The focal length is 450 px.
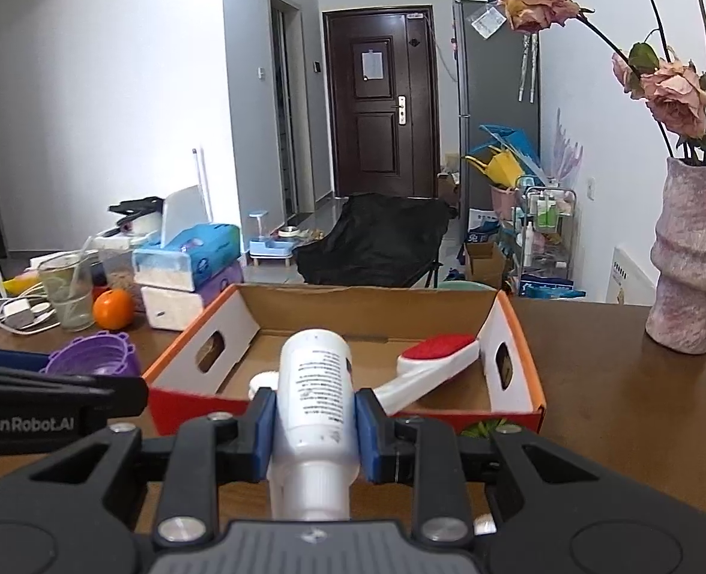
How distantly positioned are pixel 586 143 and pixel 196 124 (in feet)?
7.719

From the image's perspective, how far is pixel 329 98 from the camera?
4.616 meters

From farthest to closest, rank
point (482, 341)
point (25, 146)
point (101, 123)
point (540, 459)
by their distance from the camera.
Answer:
point (25, 146)
point (101, 123)
point (482, 341)
point (540, 459)

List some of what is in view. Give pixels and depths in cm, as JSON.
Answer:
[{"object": "white plastic bottle", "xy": [316, 388], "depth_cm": 13.1}, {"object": "red-and-white brush", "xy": [434, 361], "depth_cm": 39.3}]

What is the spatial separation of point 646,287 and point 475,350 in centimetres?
98.4

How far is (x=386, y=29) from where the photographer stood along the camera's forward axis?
418.5cm

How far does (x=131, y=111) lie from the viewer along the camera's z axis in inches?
108.96

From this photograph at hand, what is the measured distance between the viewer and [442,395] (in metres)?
0.439

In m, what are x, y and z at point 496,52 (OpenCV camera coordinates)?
(0.987, -1.558, 2.589)

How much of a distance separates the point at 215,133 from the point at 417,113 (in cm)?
251.8

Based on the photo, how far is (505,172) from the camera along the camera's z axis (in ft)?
8.023

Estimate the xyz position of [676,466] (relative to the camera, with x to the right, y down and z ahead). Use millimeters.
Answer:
(300, 160, 305)

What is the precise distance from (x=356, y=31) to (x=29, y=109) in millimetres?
3368

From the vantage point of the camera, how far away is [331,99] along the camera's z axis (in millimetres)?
4621

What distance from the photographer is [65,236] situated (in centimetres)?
333.2

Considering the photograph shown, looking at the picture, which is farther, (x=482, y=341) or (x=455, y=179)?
(x=455, y=179)

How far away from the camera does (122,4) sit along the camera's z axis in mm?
2443

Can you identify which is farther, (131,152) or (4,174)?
(4,174)
